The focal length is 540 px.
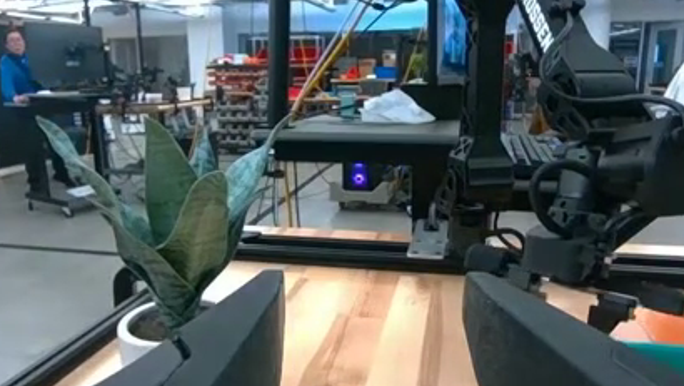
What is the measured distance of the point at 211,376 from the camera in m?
0.06

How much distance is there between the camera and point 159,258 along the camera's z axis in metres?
0.34

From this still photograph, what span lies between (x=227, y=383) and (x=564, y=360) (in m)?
0.04

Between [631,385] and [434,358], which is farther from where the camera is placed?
[434,358]

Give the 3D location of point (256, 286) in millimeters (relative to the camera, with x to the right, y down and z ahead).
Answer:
(-15, 17, 96)

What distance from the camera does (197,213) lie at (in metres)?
0.31

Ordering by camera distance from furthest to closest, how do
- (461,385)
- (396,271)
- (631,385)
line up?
(396,271)
(461,385)
(631,385)

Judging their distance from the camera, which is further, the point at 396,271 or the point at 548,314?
the point at 396,271

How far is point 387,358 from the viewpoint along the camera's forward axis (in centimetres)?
50.3

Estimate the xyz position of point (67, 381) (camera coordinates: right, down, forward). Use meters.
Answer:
(-0.236, 0.162, 0.455)

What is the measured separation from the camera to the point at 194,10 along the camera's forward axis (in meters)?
4.58

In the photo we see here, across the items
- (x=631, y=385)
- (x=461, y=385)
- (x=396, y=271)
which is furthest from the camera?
(x=396, y=271)

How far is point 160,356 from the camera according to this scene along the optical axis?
6.8 cm

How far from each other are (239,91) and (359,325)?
10.735ft

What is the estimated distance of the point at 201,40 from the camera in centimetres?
459.7

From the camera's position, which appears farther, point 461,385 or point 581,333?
point 461,385

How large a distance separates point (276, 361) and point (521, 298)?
43mm

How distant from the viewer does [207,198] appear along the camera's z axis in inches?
12.04

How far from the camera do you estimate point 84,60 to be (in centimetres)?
409.2

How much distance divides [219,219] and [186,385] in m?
0.27

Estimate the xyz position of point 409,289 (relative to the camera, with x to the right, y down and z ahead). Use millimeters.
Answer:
(80, 116, 650)

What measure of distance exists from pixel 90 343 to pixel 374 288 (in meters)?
0.32

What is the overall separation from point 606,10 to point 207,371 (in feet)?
16.43
